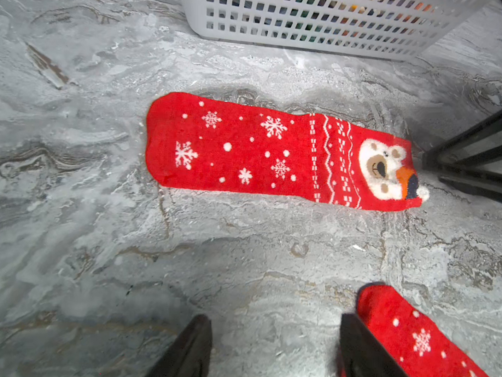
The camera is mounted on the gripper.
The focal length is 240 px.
In this wrist-cam shot, is the red sock at [224, 146] on the left or the right side of the fingers?
=> left
Fingertips to the white basket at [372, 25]: how far (inches)?
=> 10.8
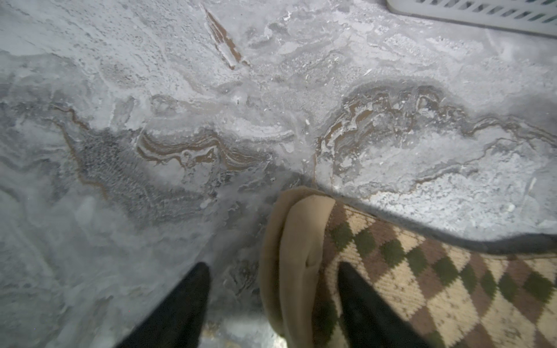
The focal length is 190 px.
In this wrist-cam shot, is the white basket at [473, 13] on the left or the right side of the fingers?
=> right
